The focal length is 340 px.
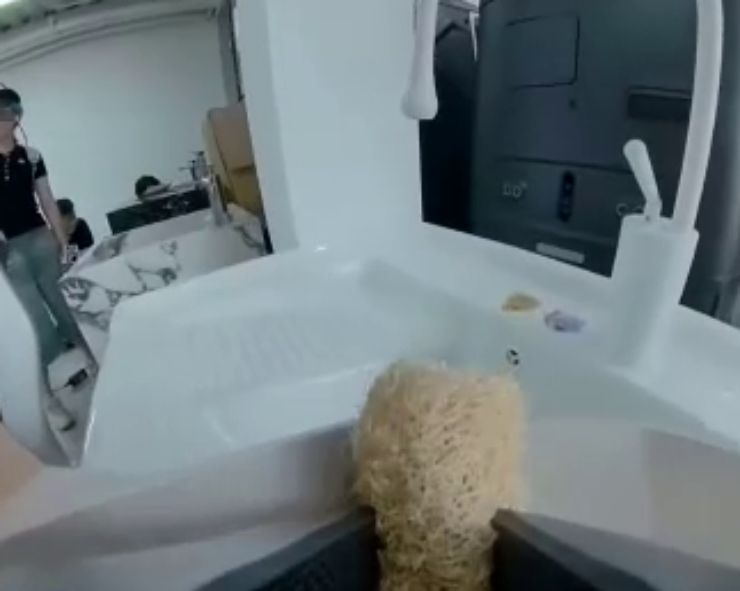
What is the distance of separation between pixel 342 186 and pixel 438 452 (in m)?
0.522

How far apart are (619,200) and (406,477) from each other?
56.5 centimetres

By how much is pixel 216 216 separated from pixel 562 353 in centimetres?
92.6

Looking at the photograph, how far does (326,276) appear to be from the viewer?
519 millimetres

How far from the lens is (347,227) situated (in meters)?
0.581

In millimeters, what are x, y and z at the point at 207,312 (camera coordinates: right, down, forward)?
(-211, 19, 443)

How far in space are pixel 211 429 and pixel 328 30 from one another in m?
0.539

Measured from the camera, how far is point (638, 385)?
201 mm

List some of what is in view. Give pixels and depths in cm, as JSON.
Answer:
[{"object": "loofah", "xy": [436, 463], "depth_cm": 8.2}]

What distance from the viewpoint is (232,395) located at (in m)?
0.304

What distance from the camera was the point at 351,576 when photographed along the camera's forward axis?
0.072 metres

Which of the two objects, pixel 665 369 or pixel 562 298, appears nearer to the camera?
pixel 665 369

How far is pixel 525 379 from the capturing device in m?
0.299

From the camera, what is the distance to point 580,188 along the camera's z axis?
1.654 feet

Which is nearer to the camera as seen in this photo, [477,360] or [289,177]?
[477,360]

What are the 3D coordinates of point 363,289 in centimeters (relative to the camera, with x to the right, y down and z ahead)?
(-1.0, -0.9, 50.6)

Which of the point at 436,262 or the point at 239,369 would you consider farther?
the point at 436,262

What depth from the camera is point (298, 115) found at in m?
0.492
